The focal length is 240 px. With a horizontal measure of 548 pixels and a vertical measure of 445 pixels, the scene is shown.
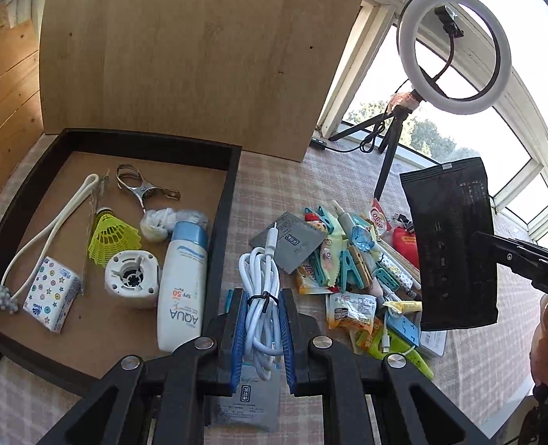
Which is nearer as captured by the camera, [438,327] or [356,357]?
[356,357]

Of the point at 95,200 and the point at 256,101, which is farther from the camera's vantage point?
the point at 256,101

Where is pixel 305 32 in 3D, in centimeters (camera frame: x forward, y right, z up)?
(27.9, 5.1, 28.4)

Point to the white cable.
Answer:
(264, 276)

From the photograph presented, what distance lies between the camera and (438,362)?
0.933 feet

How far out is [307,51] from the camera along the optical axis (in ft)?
0.984

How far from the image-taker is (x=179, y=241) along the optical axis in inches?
9.25

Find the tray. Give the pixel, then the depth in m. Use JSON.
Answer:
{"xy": [224, 217], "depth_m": 0.270}

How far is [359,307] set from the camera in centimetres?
27.0

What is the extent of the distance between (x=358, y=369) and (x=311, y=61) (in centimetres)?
38.7

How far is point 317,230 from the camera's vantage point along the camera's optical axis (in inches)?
12.38

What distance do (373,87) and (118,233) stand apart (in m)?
0.551

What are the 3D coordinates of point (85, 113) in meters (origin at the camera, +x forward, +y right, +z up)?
(0.312, -0.345, 0.209)

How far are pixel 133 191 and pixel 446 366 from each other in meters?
0.565

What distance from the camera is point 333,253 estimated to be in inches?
12.21

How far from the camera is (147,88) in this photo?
0.312 metres

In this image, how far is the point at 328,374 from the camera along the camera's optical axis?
64 mm

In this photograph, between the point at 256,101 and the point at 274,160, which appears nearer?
the point at 256,101

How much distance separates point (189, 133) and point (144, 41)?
0.187 m
